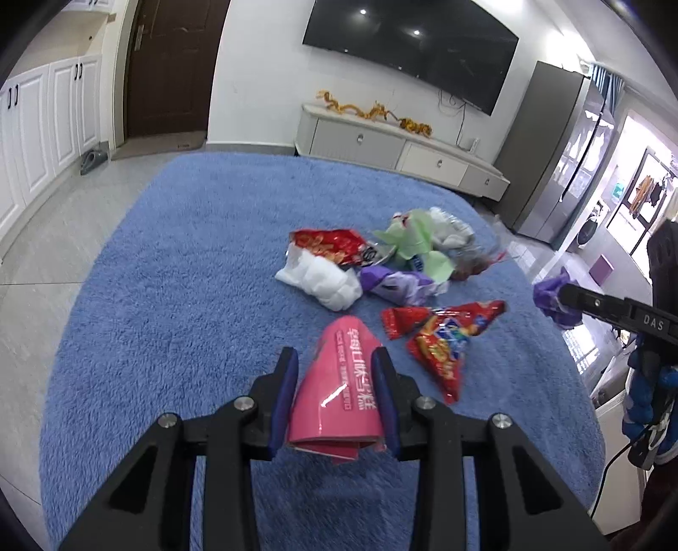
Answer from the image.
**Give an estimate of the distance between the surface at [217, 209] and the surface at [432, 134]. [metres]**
They're about 1.967 metres apart.

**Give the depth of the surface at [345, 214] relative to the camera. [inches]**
12.8 inches, roughly.

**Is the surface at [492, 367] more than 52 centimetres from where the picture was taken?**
no

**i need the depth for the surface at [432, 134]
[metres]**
The camera is 1.666 metres from the surface at [432, 134].

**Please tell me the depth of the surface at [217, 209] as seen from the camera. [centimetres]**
The camera is 27.3 centimetres from the surface at [217, 209].

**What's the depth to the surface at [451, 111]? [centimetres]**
Roughly 153.3 centimetres from the viewpoint.

